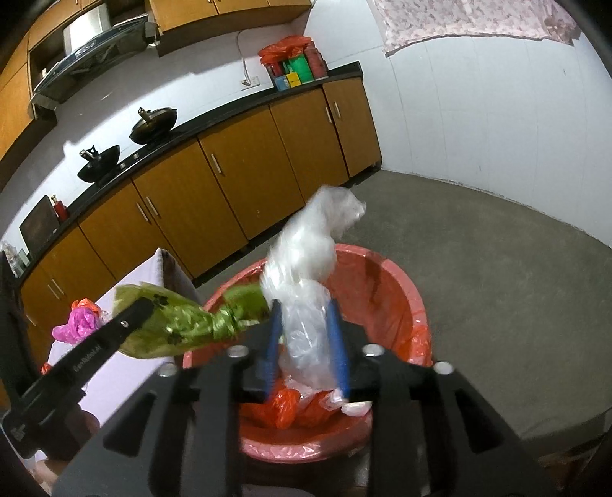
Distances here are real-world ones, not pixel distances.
the spot at x=212, y=91 ↔ the spot at x=184, y=73 distance	271 millimetres
the spot at x=280, y=106 camera depth	1086 millimetres
the spot at x=184, y=73 depth value	1126 millimetres
3D dist the spot at x=249, y=390 to the spot at x=262, y=416	212 millimetres
the spot at x=262, y=416 camera range	215 millimetres
nearer the camera, the spot at x=358, y=311 or the spot at x=212, y=91	the spot at x=358, y=311
distance between the spot at x=423, y=161 and the spot at x=280, y=106	951 millimetres
